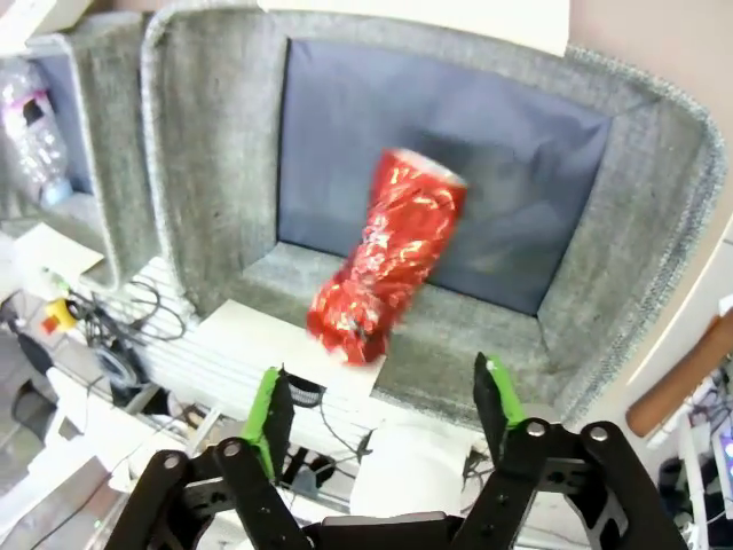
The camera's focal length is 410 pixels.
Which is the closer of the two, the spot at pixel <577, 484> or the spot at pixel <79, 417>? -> the spot at pixel <577, 484>
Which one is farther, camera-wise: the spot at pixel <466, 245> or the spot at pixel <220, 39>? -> the spot at pixel <466, 245>
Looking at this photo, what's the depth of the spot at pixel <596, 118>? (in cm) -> 21.2 centimeters
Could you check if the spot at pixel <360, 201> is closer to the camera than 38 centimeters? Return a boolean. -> true
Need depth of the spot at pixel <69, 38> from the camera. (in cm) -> 18.4 centimeters
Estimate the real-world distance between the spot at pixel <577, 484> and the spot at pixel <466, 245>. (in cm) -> 21.6 centimeters
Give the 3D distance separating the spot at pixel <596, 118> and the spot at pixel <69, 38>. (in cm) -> 33.5 centimeters
